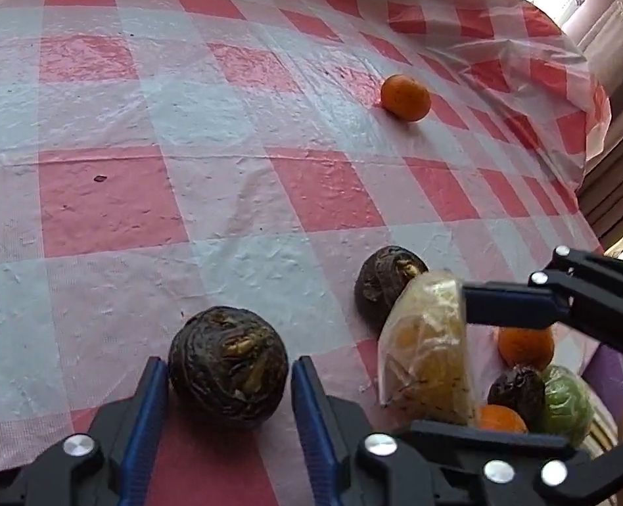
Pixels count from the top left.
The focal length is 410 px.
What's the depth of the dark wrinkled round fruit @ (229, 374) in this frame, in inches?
~4.3 inches
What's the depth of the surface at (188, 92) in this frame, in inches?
~8.3 inches
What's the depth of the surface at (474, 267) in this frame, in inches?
~9.9 inches
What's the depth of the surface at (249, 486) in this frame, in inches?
~4.5 inches
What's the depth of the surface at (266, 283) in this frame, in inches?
~6.4 inches
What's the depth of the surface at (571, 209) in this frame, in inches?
~18.7 inches
